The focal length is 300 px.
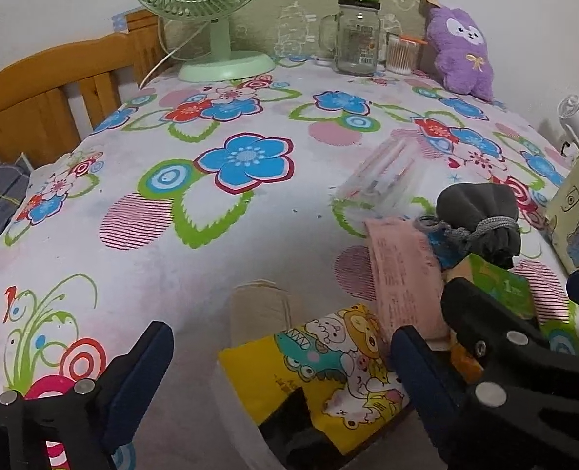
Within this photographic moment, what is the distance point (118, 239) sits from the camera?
17.7 cm

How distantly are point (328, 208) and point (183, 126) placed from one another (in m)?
0.20

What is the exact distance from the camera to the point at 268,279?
15.9cm

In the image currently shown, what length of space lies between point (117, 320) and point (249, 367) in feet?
0.31

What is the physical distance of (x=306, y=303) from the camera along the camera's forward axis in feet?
0.48

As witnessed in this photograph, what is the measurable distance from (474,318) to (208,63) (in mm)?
516

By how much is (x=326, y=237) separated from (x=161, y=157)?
16.8 cm

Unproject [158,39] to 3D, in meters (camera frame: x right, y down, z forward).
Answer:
(-0.262, -0.402, 0.474)

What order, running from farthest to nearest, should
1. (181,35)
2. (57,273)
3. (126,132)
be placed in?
(181,35), (126,132), (57,273)

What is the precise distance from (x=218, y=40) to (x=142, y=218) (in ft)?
1.30

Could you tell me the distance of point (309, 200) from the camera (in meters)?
0.21

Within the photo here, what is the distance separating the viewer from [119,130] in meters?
0.30

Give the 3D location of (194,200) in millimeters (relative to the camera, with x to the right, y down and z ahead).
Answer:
(-67, -25, 205)

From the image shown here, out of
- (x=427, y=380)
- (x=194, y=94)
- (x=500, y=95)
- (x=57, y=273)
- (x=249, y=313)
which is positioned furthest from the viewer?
(x=500, y=95)

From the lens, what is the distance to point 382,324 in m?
0.13

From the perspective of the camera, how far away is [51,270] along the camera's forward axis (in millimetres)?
155

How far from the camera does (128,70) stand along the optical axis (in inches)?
20.90

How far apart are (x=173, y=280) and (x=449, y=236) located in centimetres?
16.0

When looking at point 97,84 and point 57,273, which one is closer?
point 57,273

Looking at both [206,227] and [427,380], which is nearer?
[427,380]

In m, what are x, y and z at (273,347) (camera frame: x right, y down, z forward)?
(-0.005, 0.036, 0.092)

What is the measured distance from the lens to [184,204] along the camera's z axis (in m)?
0.20
